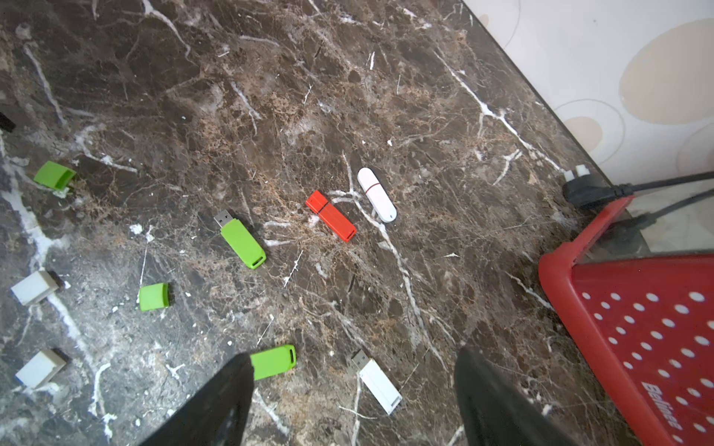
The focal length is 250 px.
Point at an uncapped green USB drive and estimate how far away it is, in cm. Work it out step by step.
Location: (244, 241)
Opposite edges: (218, 213), (260, 264)
Size in the image = √((260 - 218)² + (264 - 213)²) = 66 px
Real size ≈ 5.7 cm
Depth = focal length · real size / size in the image = 250 · 5.7 / 66 = 21.6 cm
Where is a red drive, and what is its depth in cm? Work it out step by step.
Location: (331, 216)
Opposite edges: (310, 195), (352, 237)
Size in the image = √((352 - 310)² + (237 - 195)²) = 59 px
Real size ≈ 5.6 cm
Depth = focal length · real size / size in the image = 250 · 5.6 / 59 = 23.7 cm
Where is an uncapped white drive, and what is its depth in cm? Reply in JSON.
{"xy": [376, 382], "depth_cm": 21.9}
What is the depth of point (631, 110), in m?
0.330
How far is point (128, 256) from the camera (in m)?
0.205
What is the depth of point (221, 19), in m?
0.273
